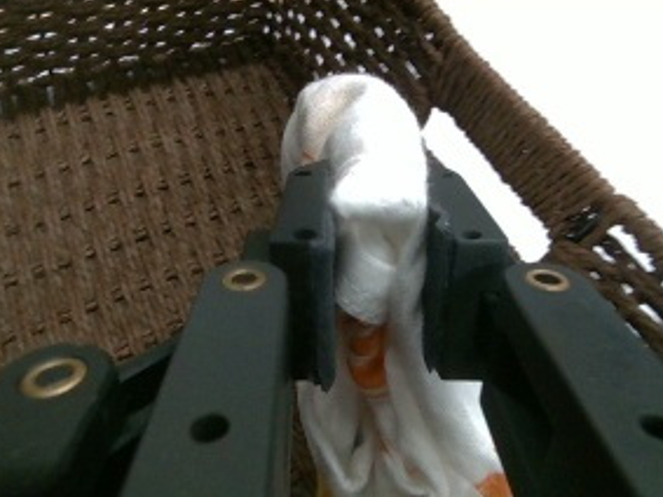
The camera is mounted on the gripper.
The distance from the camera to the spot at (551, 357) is 63mm.
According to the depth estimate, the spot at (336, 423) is 116mm from the camera.
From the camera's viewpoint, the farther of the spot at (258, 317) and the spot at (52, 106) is the spot at (52, 106).
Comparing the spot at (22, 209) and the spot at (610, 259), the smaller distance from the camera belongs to the spot at (610, 259).
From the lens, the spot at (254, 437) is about 51mm away.
